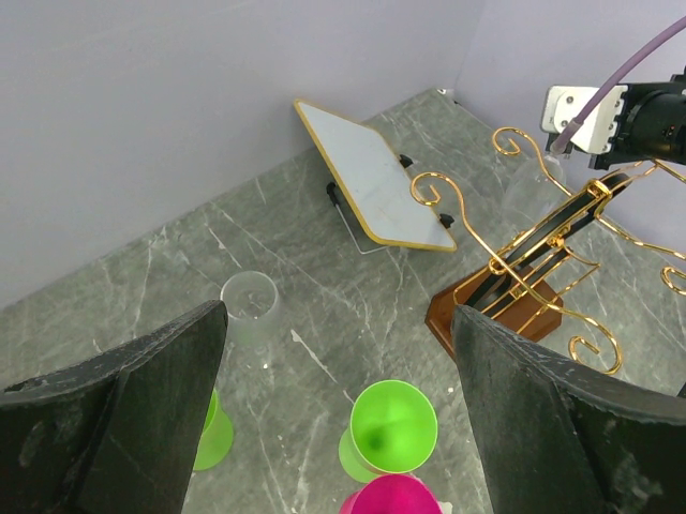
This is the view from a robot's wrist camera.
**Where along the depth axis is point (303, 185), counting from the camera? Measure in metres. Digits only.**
0.749

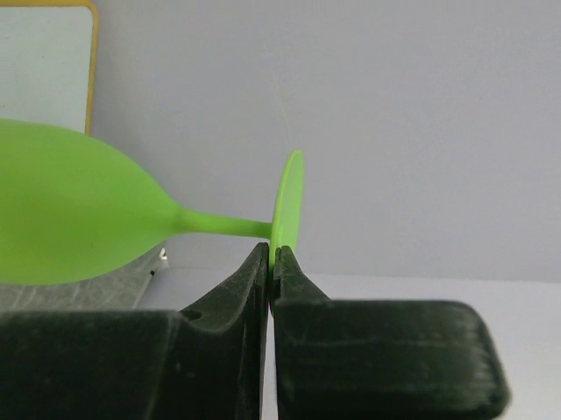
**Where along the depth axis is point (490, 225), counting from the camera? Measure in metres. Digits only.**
0.440

